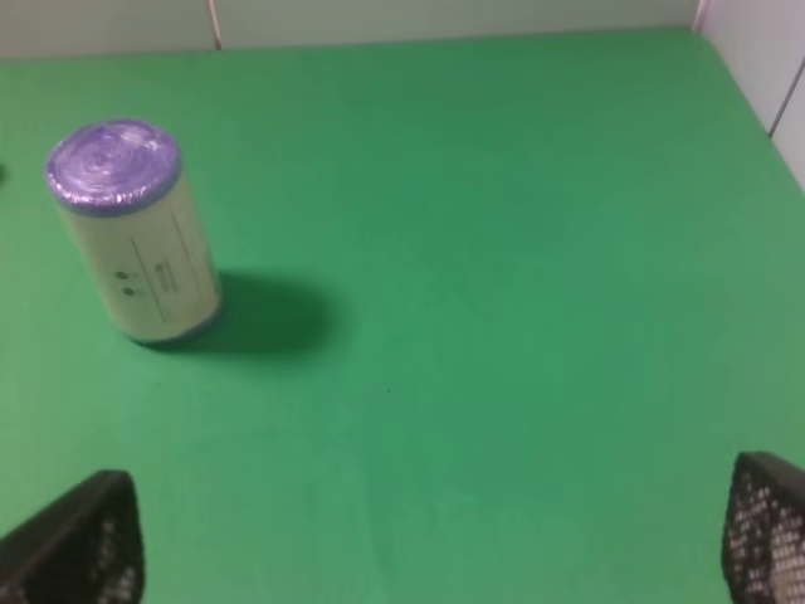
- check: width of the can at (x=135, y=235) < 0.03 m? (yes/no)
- No.
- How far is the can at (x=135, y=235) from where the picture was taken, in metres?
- ~0.372 m.
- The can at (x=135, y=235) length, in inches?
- ~4.9 in.
